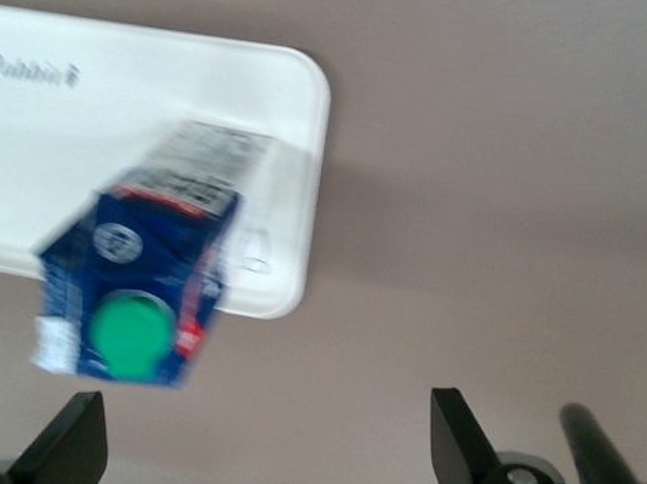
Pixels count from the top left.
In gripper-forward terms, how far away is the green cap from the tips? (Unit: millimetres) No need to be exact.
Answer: 71 mm
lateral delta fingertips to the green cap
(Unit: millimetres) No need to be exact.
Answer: left by 62 mm
